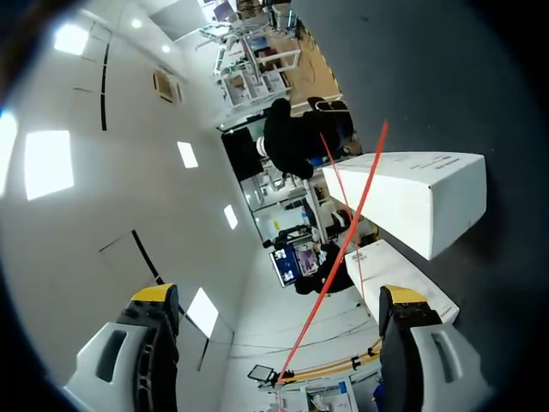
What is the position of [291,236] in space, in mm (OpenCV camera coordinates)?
(236, 520, 3557)

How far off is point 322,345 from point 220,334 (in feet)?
5.210

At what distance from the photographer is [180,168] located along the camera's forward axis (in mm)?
2933

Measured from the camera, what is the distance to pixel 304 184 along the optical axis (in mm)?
1861

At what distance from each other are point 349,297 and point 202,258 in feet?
8.501

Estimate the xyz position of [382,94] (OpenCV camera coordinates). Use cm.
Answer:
(16.2, -18.2, 20.8)

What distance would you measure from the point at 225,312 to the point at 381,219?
10.955 feet

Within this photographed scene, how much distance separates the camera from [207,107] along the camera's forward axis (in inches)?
156.81

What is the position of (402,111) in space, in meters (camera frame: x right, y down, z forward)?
(0.175, -0.140, 0.183)

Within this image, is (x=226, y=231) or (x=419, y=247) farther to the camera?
(x=226, y=231)

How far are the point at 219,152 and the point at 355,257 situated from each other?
19.052 ft

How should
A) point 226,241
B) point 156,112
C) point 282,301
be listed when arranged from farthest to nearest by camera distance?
1. point 226,241
2. point 282,301
3. point 156,112

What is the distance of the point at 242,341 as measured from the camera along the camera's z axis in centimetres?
245.8

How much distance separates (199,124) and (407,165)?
16.903 ft

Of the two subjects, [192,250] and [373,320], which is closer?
[373,320]

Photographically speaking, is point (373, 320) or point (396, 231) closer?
point (396, 231)

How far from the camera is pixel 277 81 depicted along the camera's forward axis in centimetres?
356.9

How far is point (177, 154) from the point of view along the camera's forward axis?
293.9cm

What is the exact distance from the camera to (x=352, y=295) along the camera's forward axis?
2.681m

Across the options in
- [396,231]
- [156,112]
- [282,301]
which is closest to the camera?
[396,231]

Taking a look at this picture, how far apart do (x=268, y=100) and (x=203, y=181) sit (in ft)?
8.592

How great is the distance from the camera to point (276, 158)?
1.372 m

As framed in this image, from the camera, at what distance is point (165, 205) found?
227.0 centimetres
